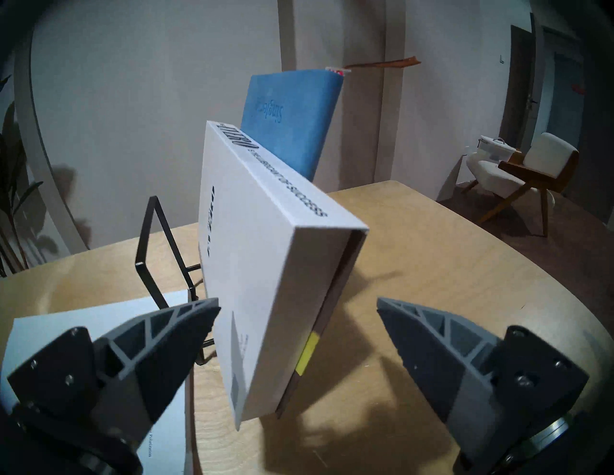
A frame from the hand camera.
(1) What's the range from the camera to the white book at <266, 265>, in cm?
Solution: about 8.9 cm
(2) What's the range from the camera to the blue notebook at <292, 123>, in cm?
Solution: about 13.9 cm
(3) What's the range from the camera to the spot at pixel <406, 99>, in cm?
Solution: about 139.9 cm
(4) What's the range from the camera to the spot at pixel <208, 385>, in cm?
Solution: about 21.0 cm
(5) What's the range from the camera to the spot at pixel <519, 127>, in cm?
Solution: about 232.4 cm
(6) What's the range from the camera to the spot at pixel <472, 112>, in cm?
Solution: about 169.3 cm
